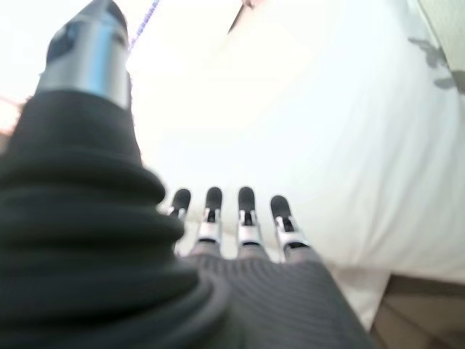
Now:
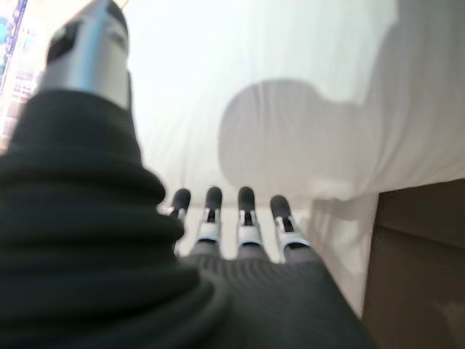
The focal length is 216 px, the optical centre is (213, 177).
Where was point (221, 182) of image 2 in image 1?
hidden
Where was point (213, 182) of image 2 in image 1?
hidden
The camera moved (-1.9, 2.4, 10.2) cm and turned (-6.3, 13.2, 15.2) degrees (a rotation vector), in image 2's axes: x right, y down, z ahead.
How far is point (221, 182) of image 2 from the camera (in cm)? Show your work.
In image 1: hidden, so can't triangulate
Depth by eye ≈ 32.9 cm
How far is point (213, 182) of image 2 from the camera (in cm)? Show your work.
In image 1: hidden, so can't triangulate
Depth by eye ≈ 33.8 cm
